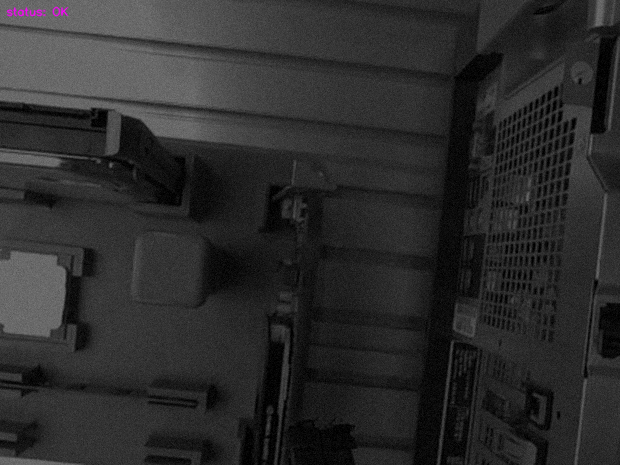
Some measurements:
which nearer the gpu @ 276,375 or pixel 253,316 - the gpu @ 276,375
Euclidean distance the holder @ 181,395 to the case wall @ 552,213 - 0.224 m
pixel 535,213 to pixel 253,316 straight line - 0.180 m
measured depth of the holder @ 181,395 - 0.333 m
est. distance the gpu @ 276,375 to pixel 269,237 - 0.106 m
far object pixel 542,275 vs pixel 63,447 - pixel 63,447
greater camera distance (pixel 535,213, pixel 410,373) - pixel 410,373
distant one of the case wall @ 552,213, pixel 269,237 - pixel 269,237
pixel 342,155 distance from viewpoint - 0.375 m
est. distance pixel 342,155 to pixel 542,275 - 0.163 m
